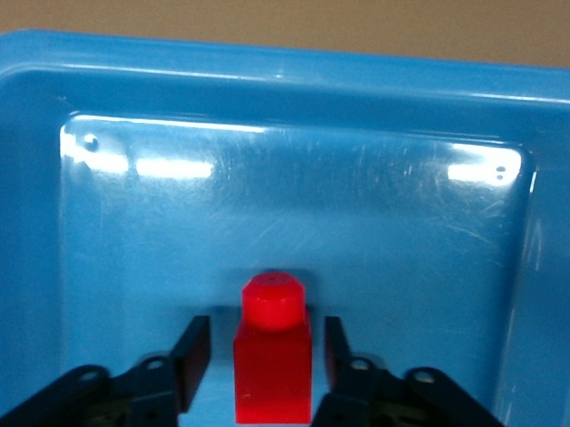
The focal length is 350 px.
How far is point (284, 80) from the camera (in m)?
0.122
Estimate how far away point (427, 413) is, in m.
0.096
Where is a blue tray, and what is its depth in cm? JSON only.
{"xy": [267, 196], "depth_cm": 15.7}
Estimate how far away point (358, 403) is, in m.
0.089
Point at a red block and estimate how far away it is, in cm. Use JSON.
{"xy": [272, 365], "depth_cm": 13.4}
